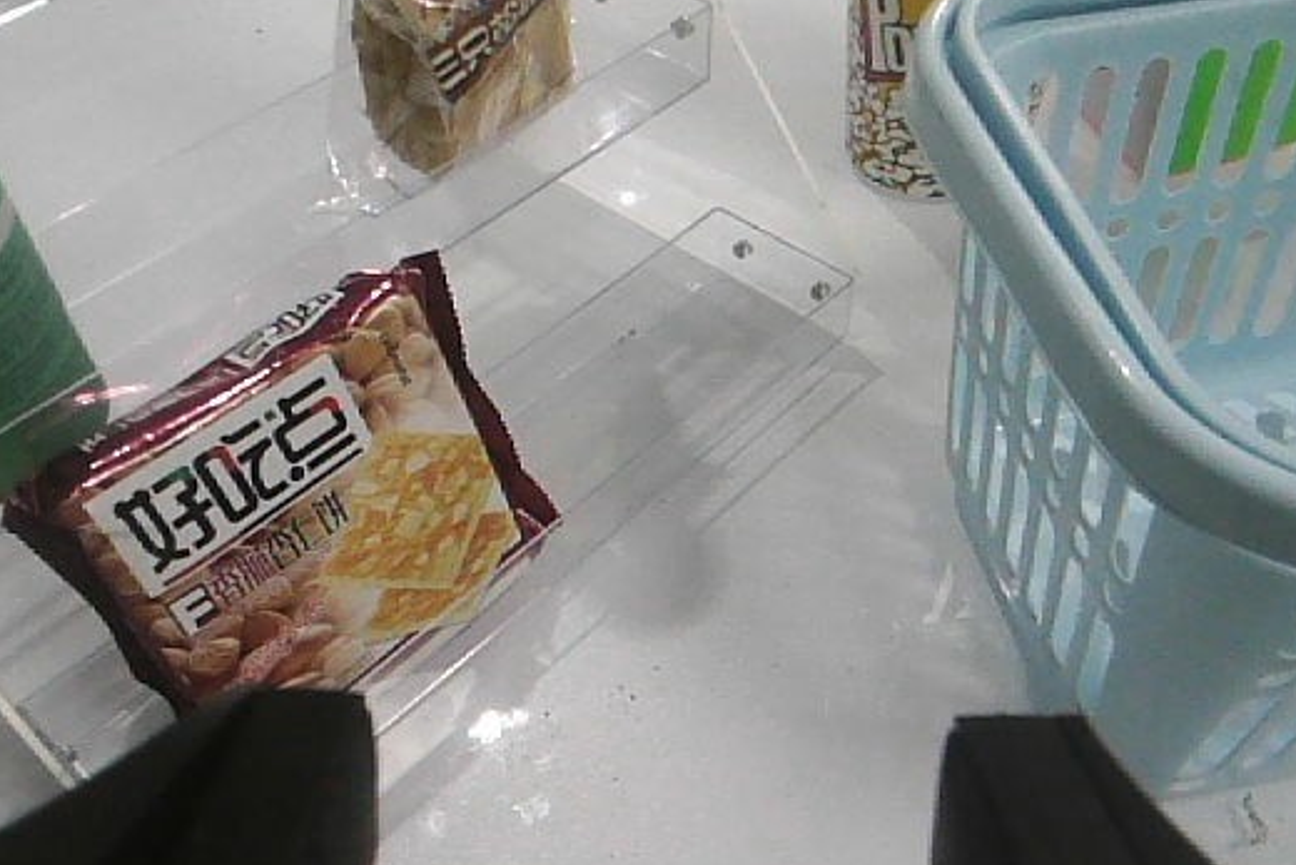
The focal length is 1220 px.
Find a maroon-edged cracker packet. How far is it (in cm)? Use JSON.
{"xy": [312, 507], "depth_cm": 37.4}
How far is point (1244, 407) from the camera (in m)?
0.495
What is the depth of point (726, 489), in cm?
48.7
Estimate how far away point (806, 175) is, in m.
0.615
